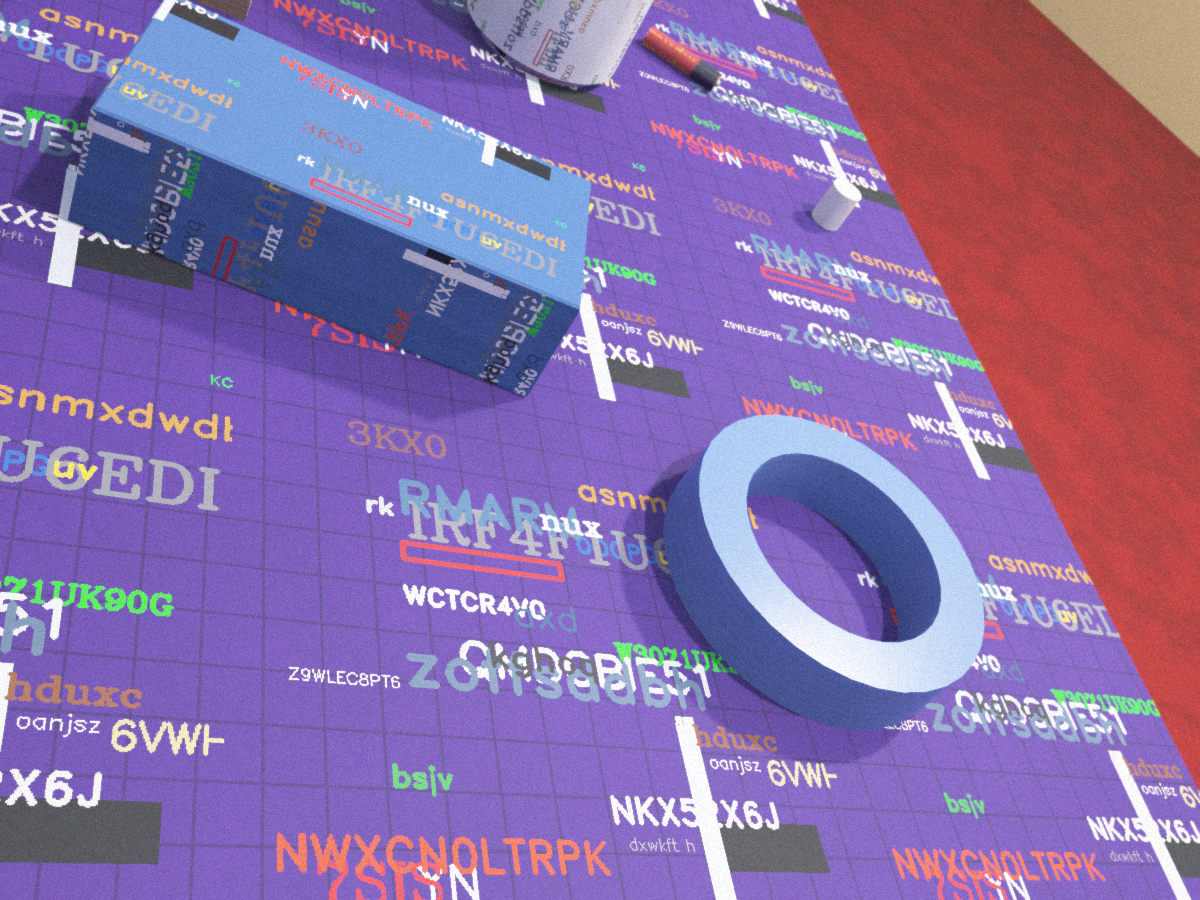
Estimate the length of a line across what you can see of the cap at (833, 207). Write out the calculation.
Physical size ≈ 2.4 cm
Opposite edges: (820, 225), (851, 184)
Size in the image = sqrt((851 - 820)^2 + (225 - 184)^2) = 51 px
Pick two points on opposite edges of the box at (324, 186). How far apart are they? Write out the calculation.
Physical size ≈ 15.2 cm
Opposite edges: (97, 99), (581, 285)
Size in the image = sqrt((581 - 97)^2 + (285 - 99)^2) = 519 px
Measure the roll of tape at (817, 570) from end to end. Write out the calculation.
Physical size ≈ 10.5 cm
Opposite edges: (701, 454), (940, 693)
Size in the image = sqrt((940 - 701)^2 + (693 - 454)^2) = 338 px
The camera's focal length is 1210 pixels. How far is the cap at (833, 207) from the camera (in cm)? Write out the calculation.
Depth = focal length * physical size / size in the image = 1210 * 2.4 / 51 = 56.9 cm
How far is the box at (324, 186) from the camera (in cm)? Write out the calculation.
Depth = focal length * physical size / size in the image = 1210 * 15.2 / 519 = 35.4 cm
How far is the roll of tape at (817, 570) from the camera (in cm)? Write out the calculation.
Depth = focal length * physical size / size in the image = 1210 * 10.5 / 338 = 37.6 cm
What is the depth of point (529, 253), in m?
0.388
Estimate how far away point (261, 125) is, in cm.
36.8
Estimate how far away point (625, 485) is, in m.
0.405
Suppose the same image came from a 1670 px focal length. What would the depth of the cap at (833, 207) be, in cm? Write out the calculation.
Depth = focal length * physical size / size in the image = 1670 * 2.4 / 51 = 78.6 cm
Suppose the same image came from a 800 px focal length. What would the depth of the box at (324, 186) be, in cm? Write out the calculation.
Depth = focal length * physical size / size in the image = 800 * 15.2 / 519 = 23.4 cm
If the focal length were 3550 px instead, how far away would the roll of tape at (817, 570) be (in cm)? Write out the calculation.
Depth = focal length * physical size / size in the image = 3550 * 10.5 / 338 = 110.3 cm
